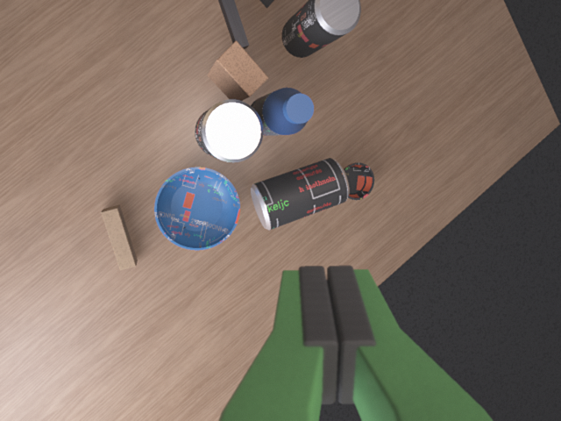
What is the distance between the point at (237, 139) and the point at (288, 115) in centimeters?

Approx. 6 cm

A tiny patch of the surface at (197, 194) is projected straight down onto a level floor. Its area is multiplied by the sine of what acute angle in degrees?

Approx. 90 degrees

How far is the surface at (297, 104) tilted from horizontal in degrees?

Approx. 0 degrees

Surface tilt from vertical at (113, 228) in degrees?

Approx. 90 degrees

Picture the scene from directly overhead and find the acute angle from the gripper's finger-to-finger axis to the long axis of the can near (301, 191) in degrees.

Approx. 16 degrees

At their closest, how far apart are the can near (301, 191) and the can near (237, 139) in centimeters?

Approx. 4 cm

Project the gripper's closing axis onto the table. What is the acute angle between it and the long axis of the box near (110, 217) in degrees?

Approx. 79 degrees

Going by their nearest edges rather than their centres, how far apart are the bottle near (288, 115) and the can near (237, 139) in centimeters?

Approx. 1 cm

